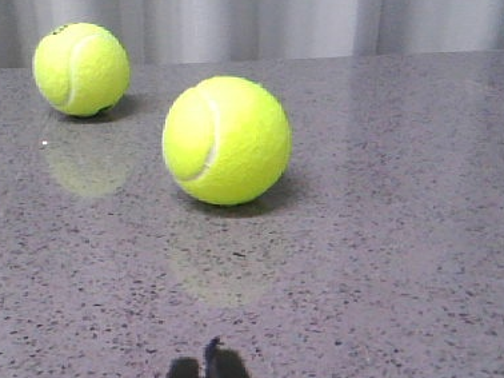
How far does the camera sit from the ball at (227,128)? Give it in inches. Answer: 12.4in
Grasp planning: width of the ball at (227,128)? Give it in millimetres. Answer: 65mm
